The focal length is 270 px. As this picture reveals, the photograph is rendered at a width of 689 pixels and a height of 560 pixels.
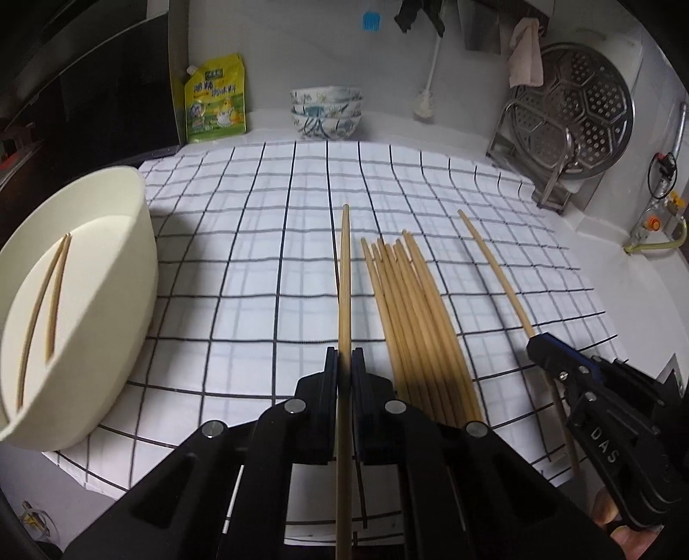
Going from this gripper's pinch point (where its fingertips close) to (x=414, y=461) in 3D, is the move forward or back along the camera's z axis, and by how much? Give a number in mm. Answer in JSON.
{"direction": "back", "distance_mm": 77}

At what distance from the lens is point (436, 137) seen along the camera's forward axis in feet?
1.556

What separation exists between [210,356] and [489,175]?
44.2 cm

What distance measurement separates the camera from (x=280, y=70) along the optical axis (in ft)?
1.163

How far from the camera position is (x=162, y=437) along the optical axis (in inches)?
4.47

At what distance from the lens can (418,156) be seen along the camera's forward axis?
0.347 metres

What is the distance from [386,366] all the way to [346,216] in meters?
0.142

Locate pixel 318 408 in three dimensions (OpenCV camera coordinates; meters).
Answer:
(-0.008, 0.039, 0.079)

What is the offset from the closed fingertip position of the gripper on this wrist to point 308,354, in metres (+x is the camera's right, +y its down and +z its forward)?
(-0.023, 0.008, 0.037)

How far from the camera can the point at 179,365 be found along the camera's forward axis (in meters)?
0.148

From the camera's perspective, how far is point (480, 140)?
1.559 feet

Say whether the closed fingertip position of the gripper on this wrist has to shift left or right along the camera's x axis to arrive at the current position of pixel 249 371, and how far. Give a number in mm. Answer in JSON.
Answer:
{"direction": "left", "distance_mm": 60}

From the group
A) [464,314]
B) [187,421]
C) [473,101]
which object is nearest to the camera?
[187,421]

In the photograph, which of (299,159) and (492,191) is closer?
(299,159)

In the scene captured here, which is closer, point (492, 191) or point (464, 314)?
point (464, 314)

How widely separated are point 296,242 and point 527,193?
0.405 m

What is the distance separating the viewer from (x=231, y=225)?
24.1 centimetres

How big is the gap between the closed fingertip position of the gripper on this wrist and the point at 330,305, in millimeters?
68

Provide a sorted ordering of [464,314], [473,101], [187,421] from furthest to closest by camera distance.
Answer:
[473,101] > [464,314] > [187,421]

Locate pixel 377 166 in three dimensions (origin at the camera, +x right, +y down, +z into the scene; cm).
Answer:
(4.6, -17.4, 34.3)

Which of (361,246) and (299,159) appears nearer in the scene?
(361,246)

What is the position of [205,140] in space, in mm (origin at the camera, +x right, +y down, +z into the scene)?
(-269, -286, 399)

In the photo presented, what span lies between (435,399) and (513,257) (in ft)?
0.666

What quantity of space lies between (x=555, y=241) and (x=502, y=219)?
0.102 metres

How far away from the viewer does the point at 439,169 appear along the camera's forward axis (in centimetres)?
35.2

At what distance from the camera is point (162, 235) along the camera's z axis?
223 millimetres

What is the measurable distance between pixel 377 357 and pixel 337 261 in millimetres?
91
